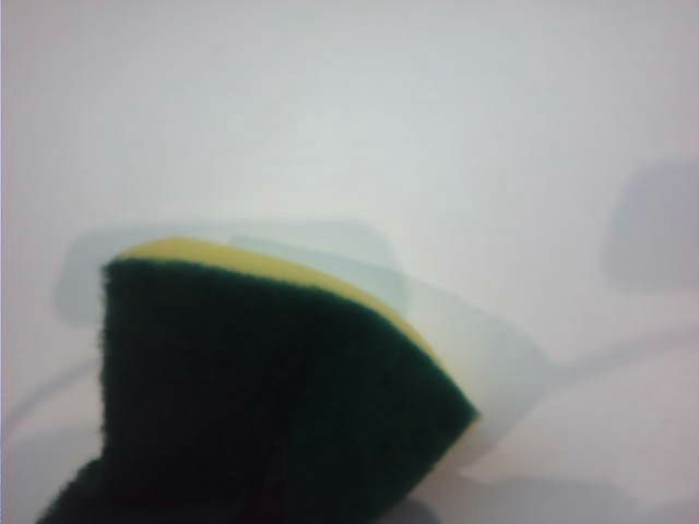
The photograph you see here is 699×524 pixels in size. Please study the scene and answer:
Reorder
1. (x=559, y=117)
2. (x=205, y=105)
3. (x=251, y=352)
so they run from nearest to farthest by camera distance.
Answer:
(x=251, y=352) → (x=559, y=117) → (x=205, y=105)

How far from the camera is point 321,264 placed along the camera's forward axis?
11.5 centimetres

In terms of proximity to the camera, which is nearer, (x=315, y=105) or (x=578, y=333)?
(x=578, y=333)

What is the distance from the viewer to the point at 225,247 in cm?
11.8

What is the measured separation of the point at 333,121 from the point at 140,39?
6.2 cm

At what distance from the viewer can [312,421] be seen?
0.268 feet

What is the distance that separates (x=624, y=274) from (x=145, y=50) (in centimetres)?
12.9

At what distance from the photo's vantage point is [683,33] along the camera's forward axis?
0.327 ft

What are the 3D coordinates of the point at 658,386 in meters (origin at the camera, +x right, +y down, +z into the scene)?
(0.057, 0.024, 0.094)

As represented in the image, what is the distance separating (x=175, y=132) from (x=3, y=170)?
0.057m

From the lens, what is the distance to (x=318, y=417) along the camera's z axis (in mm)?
82

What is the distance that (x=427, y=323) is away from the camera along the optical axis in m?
0.107

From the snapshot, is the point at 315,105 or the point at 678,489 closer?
the point at 678,489

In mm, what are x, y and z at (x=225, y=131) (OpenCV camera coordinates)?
(-33, -32, 125)

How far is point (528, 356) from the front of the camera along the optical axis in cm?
10.1

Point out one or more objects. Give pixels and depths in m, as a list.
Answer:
- sponge [272,382]: 0.083 m

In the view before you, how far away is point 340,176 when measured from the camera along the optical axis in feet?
0.380

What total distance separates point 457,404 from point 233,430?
0.039m
